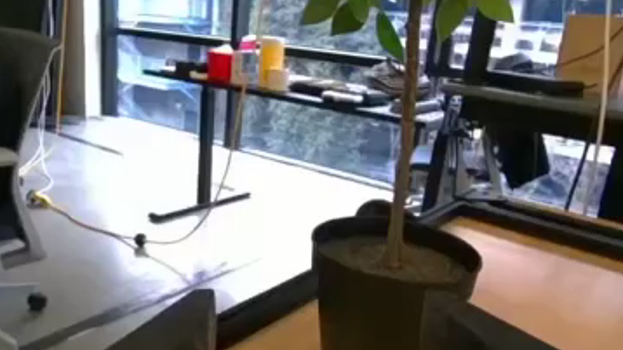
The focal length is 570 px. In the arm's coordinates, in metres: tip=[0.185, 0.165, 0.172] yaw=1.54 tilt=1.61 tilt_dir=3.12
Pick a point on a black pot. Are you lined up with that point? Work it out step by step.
Black pot: at (369, 303)
Where the gripper would land if it went straight down: below the image
Gap right in the image ≈ 0.063 m
Gap up in the image ≈ 0.224 m
Image right, in the arm's axes = (cos(yaw), sin(yaw)) = (cos(1.54), sin(1.54)) = (0.031, 1.000)
Image up, in the arm's axes = (-sin(yaw), cos(yaw)) = (-1.000, 0.031)
Move = gap right × image right + gap up × image up = 0.063 × (0.031, 1.000) + 0.224 × (-1.000, 0.031) = (-0.222, 0.070) m
New position = tip + move = (0.185, 0.165) + (-0.222, 0.070) = (-0.037, 0.235) m
Length of the move = √((-0.222)² + 0.070²) = 0.233 m
Lined up (within 0.02 m)? 0.233 ≥ 0.02, so no
